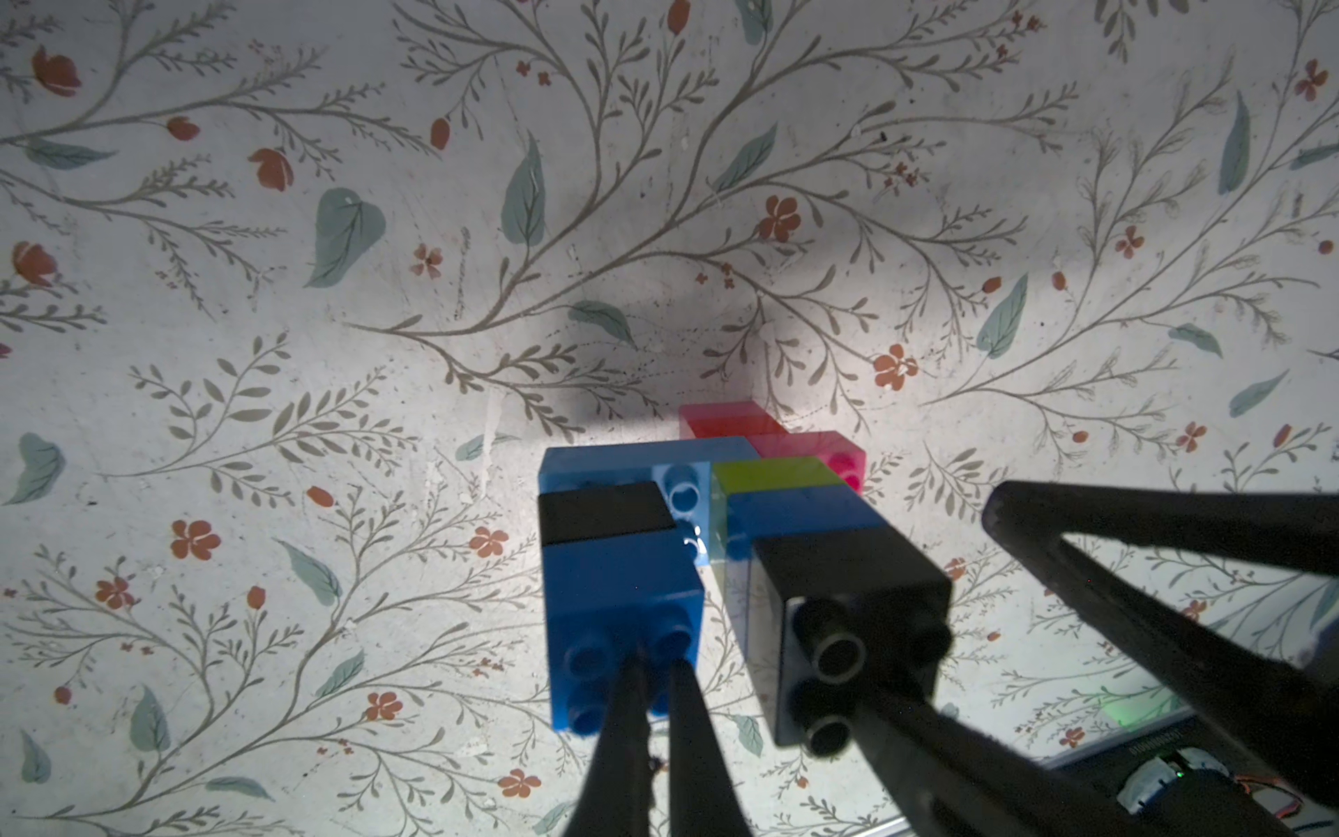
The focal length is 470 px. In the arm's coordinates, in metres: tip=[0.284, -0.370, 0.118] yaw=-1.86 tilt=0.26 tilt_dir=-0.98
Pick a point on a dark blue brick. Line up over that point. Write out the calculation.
Dark blue brick: at (623, 601)
Spot straight below the gripper: (628, 481)
Gap right in the image: about -0.009 m
Gap up in the image: about 0.019 m, after correcting for the viewing angle (in raw pixels, the point is below the landing spot)
Image right, in the arm's axes = (cos(yaw), sin(yaw)) = (cos(-1.86), sin(-1.86)) = (-0.285, -0.958)
Image up, in the arm's axes = (-sin(yaw), cos(yaw)) = (0.958, -0.285)
Move = gap right * image right + gap up * image up = -0.009 * (-0.285, -0.958) + 0.019 * (0.958, -0.285) = (0.021, 0.003) m
Goal = tip + move = (0.284, -0.370) + (0.021, 0.003) = (0.305, -0.367) m
Length of the move = sqrt(0.021^2 + 0.003^2) = 0.021 m
Lined up before moving (within 0.02 m)? 0.021 >= 0.02, so no
